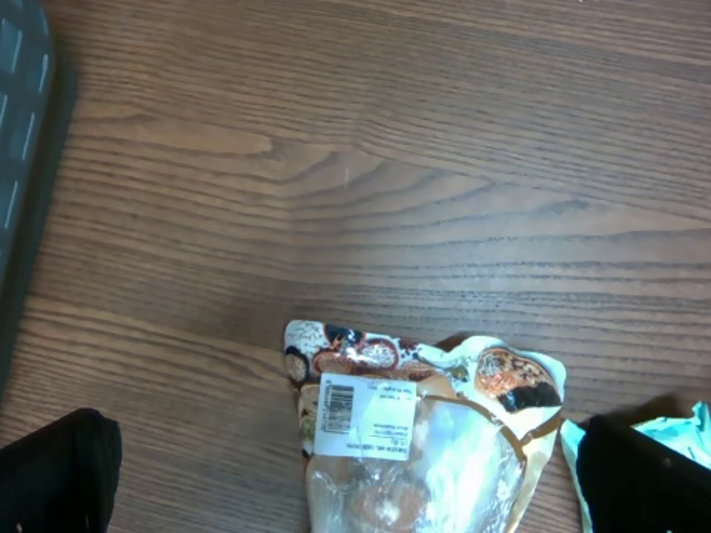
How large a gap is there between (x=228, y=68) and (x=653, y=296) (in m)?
0.279

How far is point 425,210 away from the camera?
278 millimetres

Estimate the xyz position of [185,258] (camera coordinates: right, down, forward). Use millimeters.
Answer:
(-100, -5, 280)

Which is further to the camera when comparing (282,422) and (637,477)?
(282,422)

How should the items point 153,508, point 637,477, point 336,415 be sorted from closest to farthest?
point 637,477, point 336,415, point 153,508

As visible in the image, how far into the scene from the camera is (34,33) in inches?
8.87

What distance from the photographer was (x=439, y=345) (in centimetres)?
27.3

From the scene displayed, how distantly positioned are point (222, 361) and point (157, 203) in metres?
0.102

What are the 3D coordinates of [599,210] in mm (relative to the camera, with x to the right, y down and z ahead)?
(139, -32, 276)

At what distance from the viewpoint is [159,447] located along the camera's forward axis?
0.897 ft

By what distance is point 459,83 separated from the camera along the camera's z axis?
0.283 metres

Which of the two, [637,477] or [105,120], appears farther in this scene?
[105,120]

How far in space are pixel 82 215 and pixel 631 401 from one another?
1.099 feet

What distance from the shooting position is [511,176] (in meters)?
0.279

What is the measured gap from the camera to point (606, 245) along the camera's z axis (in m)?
0.275

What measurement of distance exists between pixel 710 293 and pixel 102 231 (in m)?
0.351

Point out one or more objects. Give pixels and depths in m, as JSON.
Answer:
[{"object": "pouch", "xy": [415, 443], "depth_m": 0.248}, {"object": "white barcode label", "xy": [339, 403], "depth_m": 0.242}]

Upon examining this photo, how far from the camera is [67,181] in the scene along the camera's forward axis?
0.934ft
